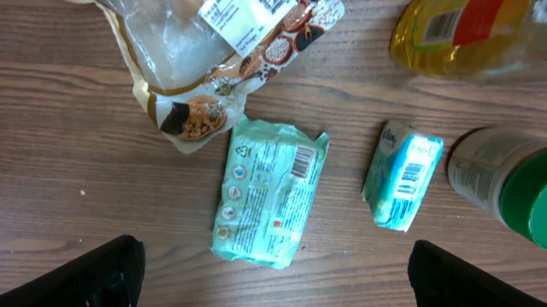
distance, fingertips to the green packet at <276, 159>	0.126 meters
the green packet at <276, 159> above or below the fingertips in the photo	above
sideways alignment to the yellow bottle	right: 0.094 meters
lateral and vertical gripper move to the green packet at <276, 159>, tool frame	right: 0.002 meters / down: 0.027 meters
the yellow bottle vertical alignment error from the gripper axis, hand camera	up: 0.064 meters
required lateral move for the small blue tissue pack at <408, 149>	right
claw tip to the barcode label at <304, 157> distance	0.129 meters
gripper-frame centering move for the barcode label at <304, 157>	right: 0.024 meters / down: 0.026 meters
